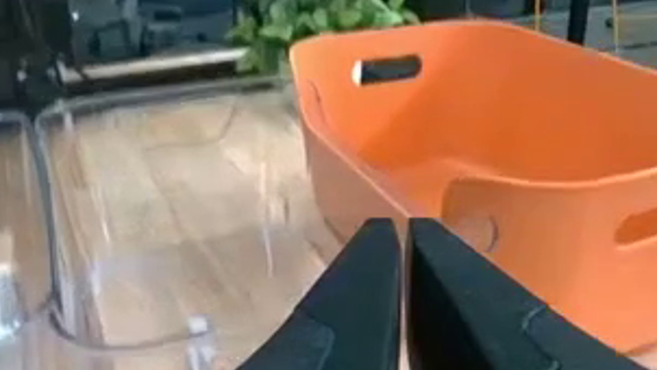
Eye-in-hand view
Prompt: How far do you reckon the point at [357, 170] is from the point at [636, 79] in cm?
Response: 18.3

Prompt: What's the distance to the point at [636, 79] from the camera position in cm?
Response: 42.7

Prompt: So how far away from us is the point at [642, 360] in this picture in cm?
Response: 36.3

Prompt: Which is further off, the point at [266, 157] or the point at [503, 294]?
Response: point at [266, 157]

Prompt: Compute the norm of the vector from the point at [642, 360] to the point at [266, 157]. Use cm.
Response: 34.9

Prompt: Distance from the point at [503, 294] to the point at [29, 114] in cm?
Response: 69.4

